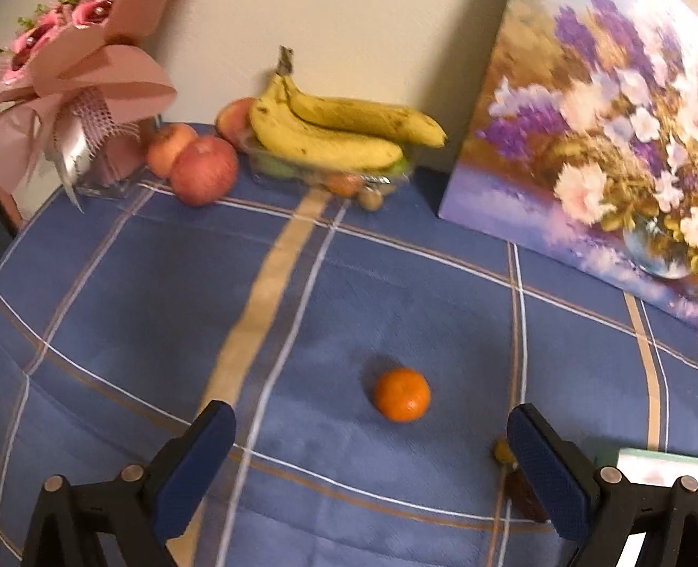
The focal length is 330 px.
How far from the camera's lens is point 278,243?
0.304 m

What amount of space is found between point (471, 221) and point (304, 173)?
0.192m

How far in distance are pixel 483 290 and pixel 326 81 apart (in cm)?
29.8

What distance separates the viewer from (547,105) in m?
0.242

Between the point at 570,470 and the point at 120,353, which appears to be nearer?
the point at 570,470

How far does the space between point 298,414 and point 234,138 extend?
295 mm

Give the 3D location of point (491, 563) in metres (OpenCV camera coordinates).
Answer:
(0.101, 0.202, 0.155)

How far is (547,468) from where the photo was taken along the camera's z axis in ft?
0.225

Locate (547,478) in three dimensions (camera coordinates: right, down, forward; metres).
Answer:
(0.056, 0.054, 0.067)

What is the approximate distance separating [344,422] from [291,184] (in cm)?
26.4

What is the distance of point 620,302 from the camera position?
32.0 cm

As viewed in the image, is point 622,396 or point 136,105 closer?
point 136,105

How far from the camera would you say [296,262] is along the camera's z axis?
11.52 inches

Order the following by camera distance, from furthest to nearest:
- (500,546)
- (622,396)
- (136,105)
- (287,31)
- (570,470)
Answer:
(287,31), (622,396), (136,105), (500,546), (570,470)

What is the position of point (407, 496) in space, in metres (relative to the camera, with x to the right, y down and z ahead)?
(0.039, 0.146, 0.187)

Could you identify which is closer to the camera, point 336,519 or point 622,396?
point 336,519

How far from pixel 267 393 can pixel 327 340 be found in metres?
0.062

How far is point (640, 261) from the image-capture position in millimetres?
301

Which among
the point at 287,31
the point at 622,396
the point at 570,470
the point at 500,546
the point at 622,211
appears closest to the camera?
the point at 570,470

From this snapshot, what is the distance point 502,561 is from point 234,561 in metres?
0.192

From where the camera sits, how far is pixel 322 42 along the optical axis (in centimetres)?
30.6

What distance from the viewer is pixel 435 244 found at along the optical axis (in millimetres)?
328

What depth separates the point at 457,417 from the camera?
22.5 cm
